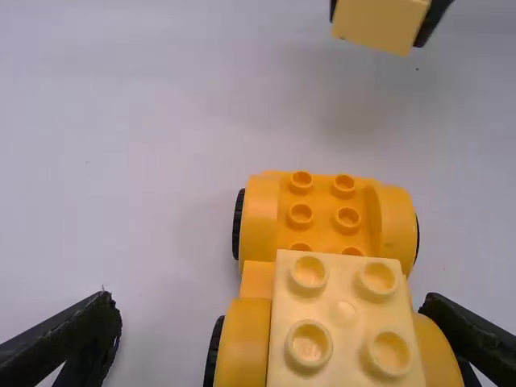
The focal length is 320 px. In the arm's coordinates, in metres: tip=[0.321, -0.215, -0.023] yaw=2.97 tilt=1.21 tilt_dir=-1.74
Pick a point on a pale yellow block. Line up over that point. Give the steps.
Pale yellow block: at (343, 314)
Spot straight below the gripper: (266, 310)
Gap right in the image ≈ 0.018 m
Gap up in the image ≈ -0.011 m
Image right, in the arm's axes = (cos(yaw), sin(yaw)) = (cos(2.97), sin(2.97)) = (-0.985, 0.171)
Image up, in the arm's axes = (-sin(yaw), cos(yaw)) = (-0.171, -0.985)
Move = gap right × image right + gap up × image up = 0.018 × (-0.985, 0.171) + (-0.011) × (-0.171, -0.985) = (-0.016, 0.014) m
New position = tip + move = (0.321, -0.215) + (-0.016, 0.014) = (0.305, -0.201) m
Distance to move = √((-0.016)² + 0.014²) = 0.021 m
Lined up before moving (within 0.02 m)? 0.021 ≥ 0.02, so no
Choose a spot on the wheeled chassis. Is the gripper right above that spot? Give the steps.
Wheeled chassis: at (322, 214)
Spot straight below the gripper: (266, 310)
Gap right in the image ≈ 0.020 m
Gap up in the image ≈ 0.031 m
Image right, in the arm's axes = (cos(yaw), sin(yaw)) = (cos(2.97), sin(2.97)) = (-0.985, 0.171)
Image up, in the arm's axes = (-sin(yaw), cos(yaw)) = (-0.171, -0.985)
Move = gap right × image right + gap up × image up = 0.020 × (-0.985, 0.171) + 0.031 × (-0.171, -0.985) = (-0.025, -0.027) m
New position = tip + move = (0.321, -0.215) + (-0.025, -0.027) = (0.296, -0.242) m
Distance to move = √((-0.025)² + (-0.027)²) = 0.037 m
Lined up (within 0.02 m)? 0.037 ≥ 0.02, so no
